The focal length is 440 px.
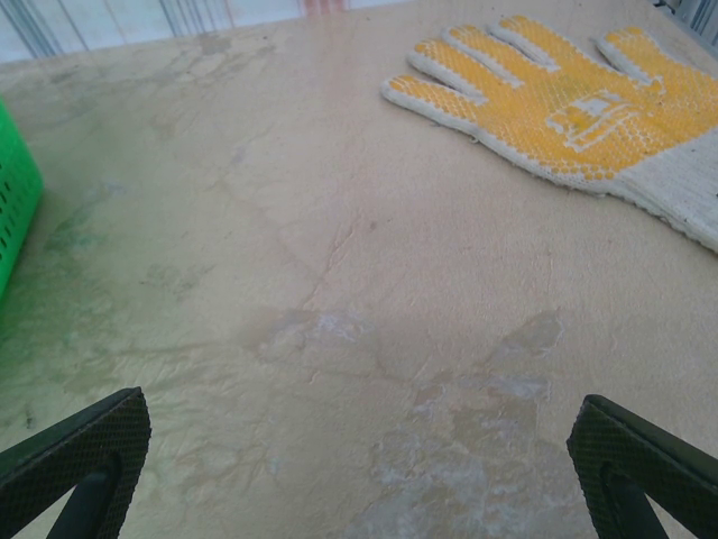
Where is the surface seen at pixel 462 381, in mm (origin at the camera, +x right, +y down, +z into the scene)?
(39, 42, 161)

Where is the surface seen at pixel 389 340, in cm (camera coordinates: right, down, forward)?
(1.3, 2.9, 17.5)

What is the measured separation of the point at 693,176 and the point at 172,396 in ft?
0.80

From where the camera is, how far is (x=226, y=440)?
158mm

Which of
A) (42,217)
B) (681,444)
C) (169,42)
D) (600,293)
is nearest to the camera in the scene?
(681,444)

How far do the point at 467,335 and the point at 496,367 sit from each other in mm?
17

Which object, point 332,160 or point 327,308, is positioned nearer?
point 327,308

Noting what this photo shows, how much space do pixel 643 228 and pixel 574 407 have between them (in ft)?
0.31

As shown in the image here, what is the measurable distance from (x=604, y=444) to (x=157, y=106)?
329mm

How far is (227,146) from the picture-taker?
0.883 ft

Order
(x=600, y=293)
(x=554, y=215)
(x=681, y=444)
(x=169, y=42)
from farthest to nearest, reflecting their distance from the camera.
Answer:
(x=169, y=42) > (x=554, y=215) > (x=600, y=293) > (x=681, y=444)

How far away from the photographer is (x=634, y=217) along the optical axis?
0.650 ft

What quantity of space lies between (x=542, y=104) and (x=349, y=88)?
0.12 meters

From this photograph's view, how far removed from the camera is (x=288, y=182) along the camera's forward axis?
0.24 m

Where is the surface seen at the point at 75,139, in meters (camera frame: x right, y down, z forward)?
(-0.189, -0.085, 0.295)

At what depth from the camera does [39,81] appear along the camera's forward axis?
0.35 metres

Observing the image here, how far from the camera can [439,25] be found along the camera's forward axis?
0.34m

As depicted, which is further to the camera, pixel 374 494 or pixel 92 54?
pixel 92 54

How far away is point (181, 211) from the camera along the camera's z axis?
23.7 cm

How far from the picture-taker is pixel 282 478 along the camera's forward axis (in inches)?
5.81

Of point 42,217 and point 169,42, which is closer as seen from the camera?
point 42,217

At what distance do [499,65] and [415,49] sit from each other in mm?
60

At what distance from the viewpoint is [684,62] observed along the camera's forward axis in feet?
0.87
